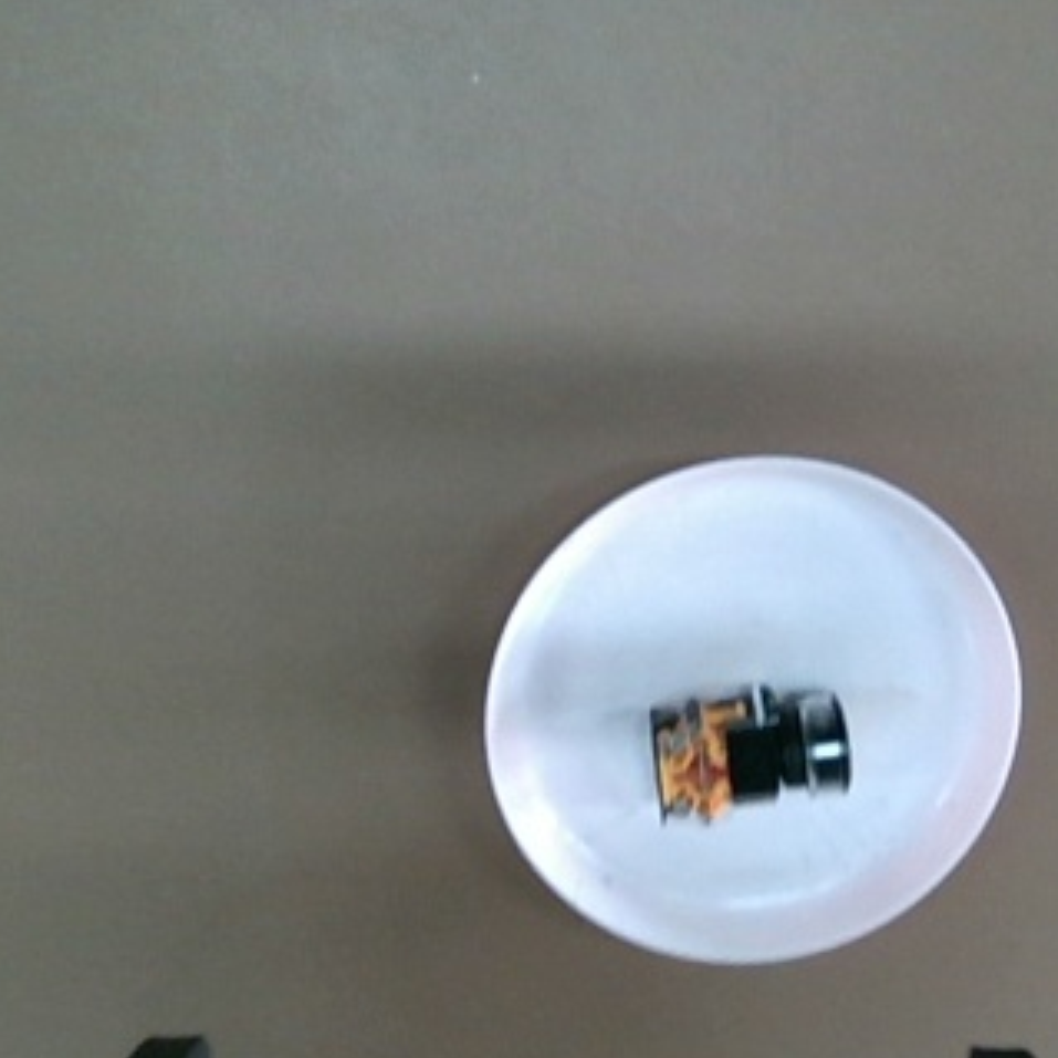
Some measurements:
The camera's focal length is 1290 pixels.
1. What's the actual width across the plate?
Just about 18.6 centimetres.
